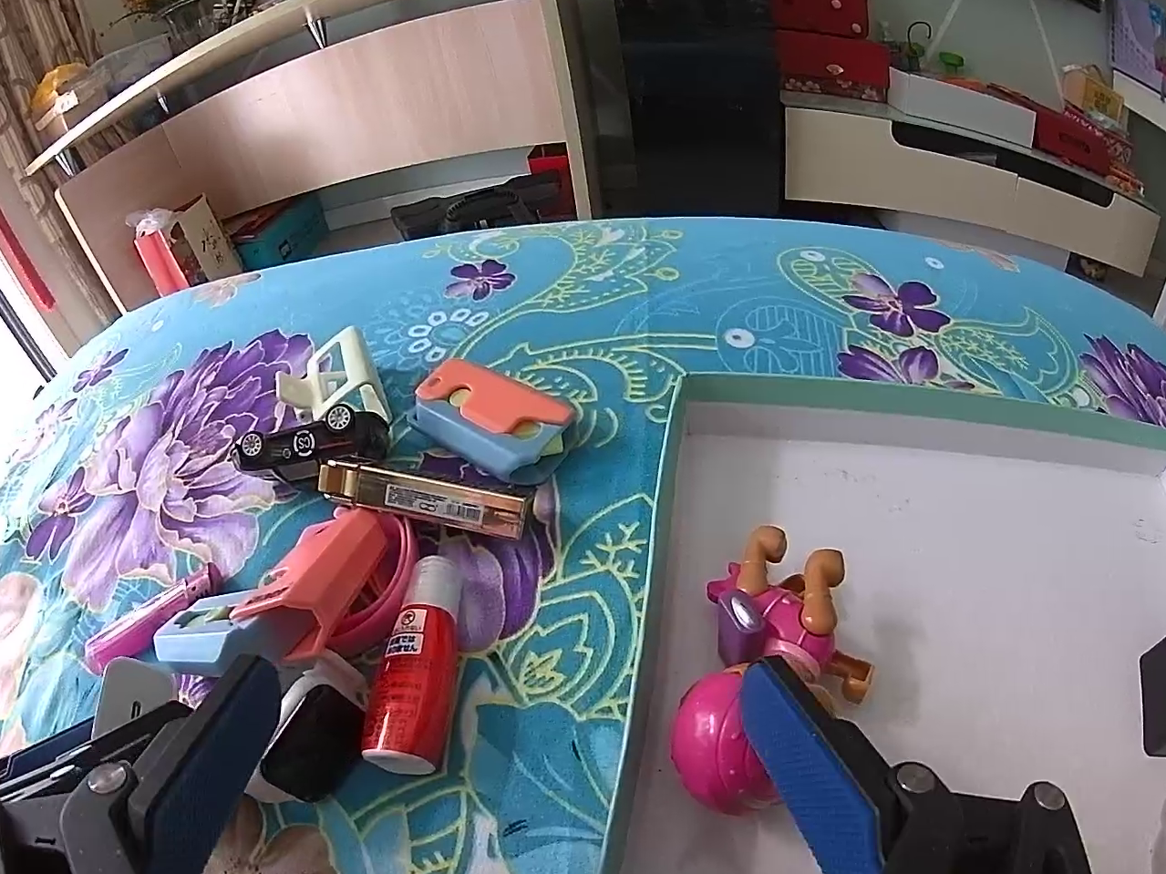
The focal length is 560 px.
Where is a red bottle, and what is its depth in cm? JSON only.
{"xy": [409, 678], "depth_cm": 16.2}
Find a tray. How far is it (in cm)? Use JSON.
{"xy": [920, 414], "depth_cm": 18.1}
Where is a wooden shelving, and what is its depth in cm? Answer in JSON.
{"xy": [364, 104], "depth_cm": 113.8}
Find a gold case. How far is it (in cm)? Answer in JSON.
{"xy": [428, 500], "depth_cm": 20.4}
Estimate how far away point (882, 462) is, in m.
0.191
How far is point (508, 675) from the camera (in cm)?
17.7
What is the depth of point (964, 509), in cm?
16.7
